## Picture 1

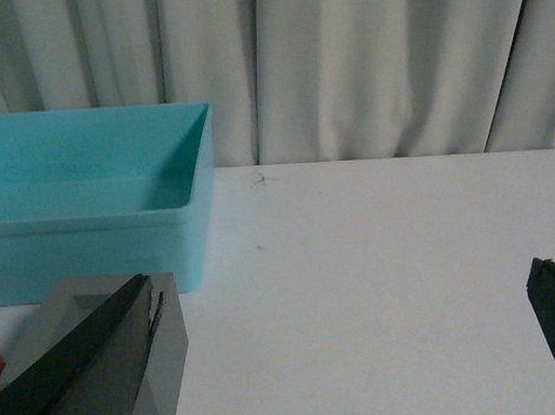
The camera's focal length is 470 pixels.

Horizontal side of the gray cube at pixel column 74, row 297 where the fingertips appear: right
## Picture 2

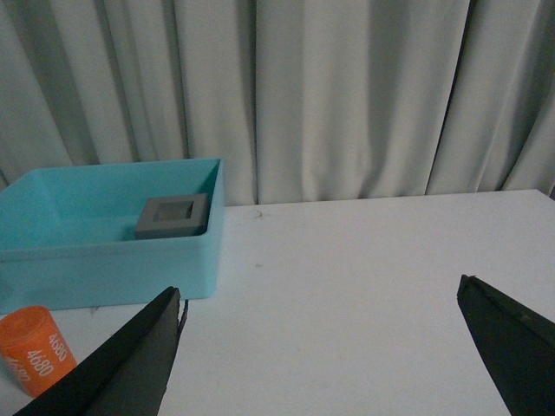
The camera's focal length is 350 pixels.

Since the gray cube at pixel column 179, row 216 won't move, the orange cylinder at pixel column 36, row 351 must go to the right in the image to meet it.
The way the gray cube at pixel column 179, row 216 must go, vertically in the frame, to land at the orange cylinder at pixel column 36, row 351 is down.
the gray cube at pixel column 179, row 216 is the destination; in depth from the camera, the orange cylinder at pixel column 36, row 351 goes farther
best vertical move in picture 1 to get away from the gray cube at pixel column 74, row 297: up
